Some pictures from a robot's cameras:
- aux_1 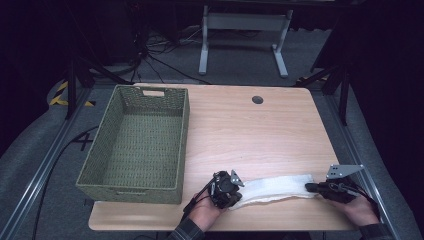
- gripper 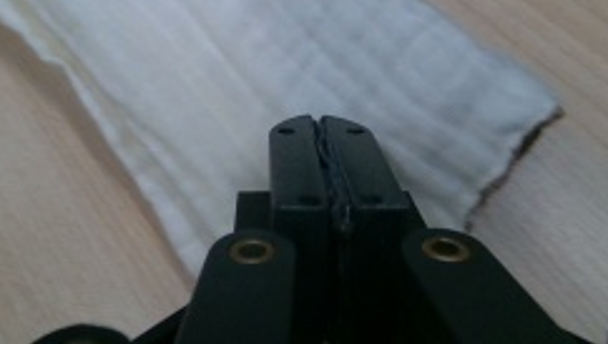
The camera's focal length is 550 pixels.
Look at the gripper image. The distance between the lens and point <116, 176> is 121 mm.
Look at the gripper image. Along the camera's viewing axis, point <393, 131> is 103 mm out.
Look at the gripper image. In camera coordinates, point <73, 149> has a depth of 123 mm.
